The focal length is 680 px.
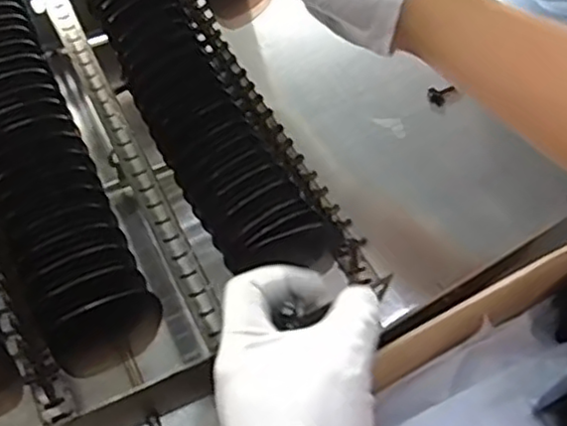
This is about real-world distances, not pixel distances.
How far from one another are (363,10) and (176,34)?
0.377ft

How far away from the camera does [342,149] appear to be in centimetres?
57.2

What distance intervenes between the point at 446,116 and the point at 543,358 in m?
0.188

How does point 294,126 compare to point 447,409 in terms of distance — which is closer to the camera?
point 447,409

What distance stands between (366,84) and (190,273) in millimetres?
250

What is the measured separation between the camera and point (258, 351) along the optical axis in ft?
0.969

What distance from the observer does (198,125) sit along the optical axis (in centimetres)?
39.8

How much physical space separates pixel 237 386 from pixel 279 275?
62 millimetres

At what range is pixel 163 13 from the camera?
422 mm

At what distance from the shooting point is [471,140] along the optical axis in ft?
1.753

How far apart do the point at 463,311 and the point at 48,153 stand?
0.255 metres

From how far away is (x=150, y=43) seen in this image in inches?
16.40

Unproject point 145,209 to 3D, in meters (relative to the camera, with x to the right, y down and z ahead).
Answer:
(-0.081, -0.003, 0.396)

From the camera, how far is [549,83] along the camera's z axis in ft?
1.182

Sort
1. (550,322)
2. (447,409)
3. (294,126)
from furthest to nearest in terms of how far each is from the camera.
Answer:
(294,126)
(550,322)
(447,409)

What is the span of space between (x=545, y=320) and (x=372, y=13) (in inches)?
9.65

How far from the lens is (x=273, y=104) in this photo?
57.3 centimetres

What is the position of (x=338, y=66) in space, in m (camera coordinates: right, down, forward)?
(0.043, -0.120, 0.549)

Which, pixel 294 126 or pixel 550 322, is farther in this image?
pixel 294 126

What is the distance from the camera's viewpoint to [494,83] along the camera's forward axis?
37.9cm

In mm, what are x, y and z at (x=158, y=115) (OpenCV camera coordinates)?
(-76, -59, 407)

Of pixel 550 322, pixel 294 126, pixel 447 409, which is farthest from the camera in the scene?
pixel 294 126
